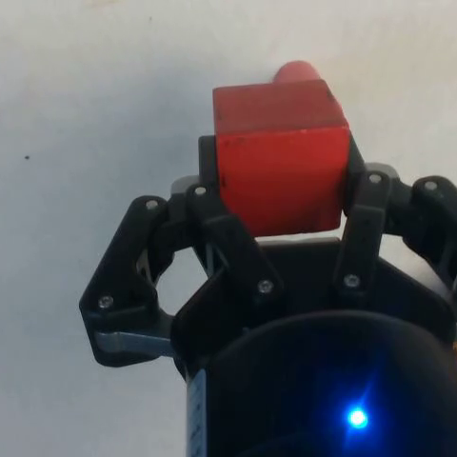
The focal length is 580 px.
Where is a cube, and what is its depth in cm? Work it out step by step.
Position in the image: (281, 155)
Endpoints: (217, 156), (348, 148)
Apparent size = √((348 − 217)² + (156 − 148)²) = 131 px
True size ≈ 4.2 cm
Depth = focal length × true size / apparent size = 580 × 4.2 / 131 = 18.6 cm
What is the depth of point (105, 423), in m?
0.549
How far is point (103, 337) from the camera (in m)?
0.152
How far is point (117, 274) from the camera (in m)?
0.159
